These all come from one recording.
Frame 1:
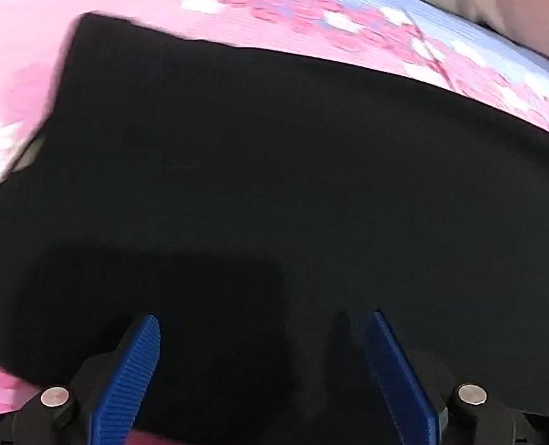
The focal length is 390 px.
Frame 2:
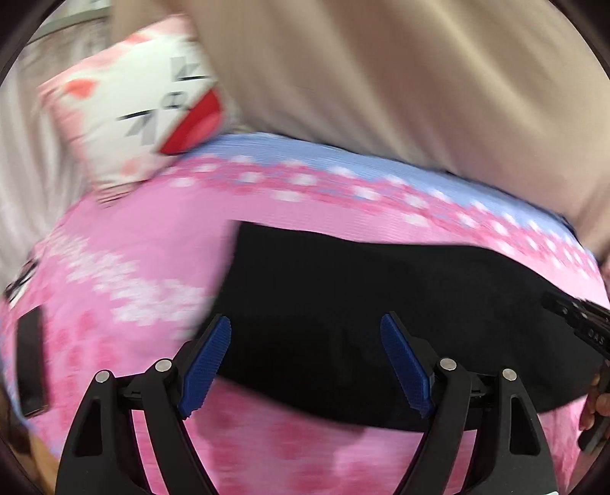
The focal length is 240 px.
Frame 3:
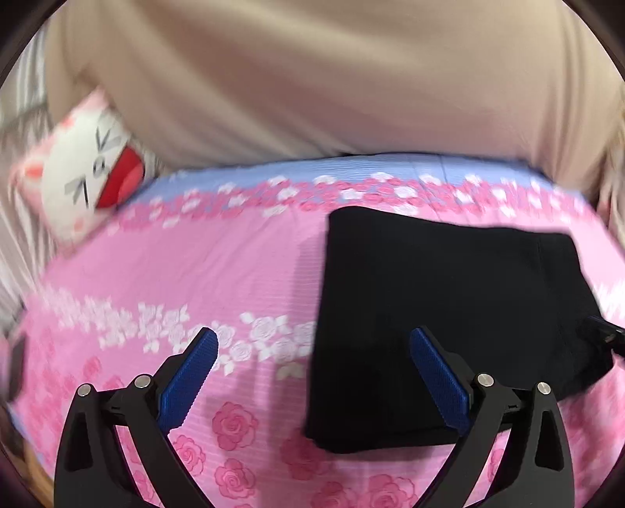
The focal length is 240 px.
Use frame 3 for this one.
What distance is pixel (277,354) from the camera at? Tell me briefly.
Maybe 17.7cm.
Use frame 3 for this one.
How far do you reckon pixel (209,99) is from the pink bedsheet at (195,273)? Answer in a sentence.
I'd say 33.1cm.
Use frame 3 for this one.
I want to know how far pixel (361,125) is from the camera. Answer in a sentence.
That's 35.9cm.
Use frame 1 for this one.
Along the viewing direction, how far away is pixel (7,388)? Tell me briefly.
Looks like 10.4cm.
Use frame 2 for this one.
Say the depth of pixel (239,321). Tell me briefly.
18.5cm or so.
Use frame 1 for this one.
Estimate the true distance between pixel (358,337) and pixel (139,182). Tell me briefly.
Approximately 10.3cm.
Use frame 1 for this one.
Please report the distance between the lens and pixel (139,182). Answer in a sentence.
The depth is 14.9cm.
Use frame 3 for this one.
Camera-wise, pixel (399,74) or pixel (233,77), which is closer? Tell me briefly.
Pixel (399,74).
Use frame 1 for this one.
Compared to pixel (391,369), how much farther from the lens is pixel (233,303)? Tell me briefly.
Close to 4.2cm.
